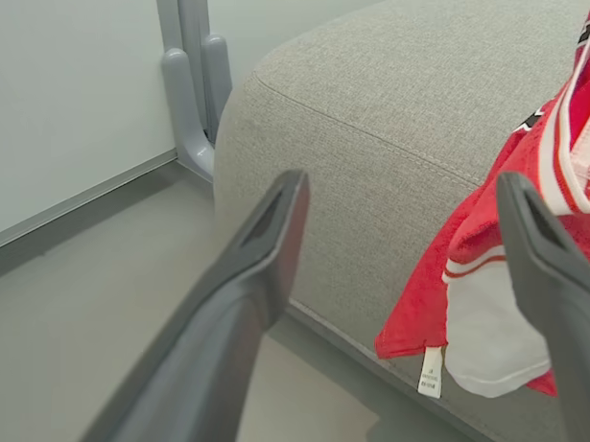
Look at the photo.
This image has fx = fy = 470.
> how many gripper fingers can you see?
there are two gripper fingers in view.
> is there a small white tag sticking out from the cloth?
yes, a small white tag hangs from its lower edge.
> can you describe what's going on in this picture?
a gripper is reaching toward a red and white piece of fabric hanging over the edge of a grey upholstered piece of furniture. the floor is a smooth grey, and there's a pale panel with a grey frame in the back left.
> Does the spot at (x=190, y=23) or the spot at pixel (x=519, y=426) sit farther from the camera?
The spot at (x=190, y=23)
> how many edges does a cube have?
twelve edges
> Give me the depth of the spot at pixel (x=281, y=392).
557 millimeters
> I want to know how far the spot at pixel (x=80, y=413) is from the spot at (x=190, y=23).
514 millimeters
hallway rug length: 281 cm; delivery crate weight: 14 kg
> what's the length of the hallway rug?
281 cm
